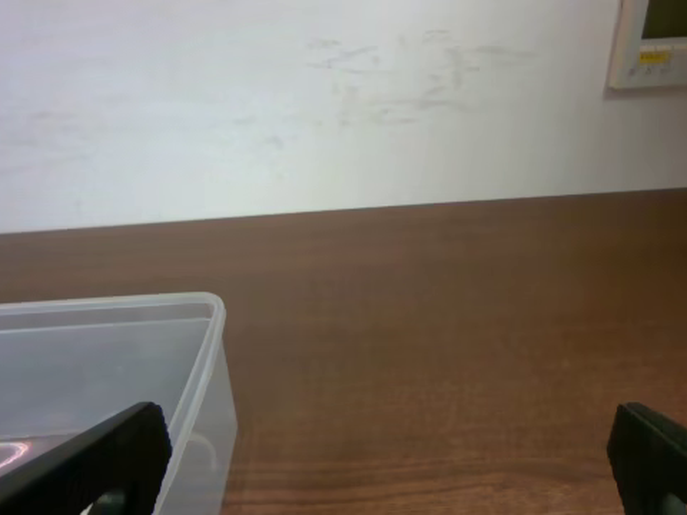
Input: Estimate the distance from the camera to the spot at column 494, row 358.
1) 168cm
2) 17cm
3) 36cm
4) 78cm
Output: 3
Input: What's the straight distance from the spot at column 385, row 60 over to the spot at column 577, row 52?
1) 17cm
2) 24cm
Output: 2
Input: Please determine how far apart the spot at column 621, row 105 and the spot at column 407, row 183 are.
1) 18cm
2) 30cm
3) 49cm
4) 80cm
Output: 2
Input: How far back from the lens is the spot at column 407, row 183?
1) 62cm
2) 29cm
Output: 1
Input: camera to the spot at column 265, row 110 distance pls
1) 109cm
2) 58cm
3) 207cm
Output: 2
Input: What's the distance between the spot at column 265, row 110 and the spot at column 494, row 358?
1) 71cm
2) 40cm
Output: 2
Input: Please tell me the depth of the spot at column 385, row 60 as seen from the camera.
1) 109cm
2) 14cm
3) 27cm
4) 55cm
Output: 4
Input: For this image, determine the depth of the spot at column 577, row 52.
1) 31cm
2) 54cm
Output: 2
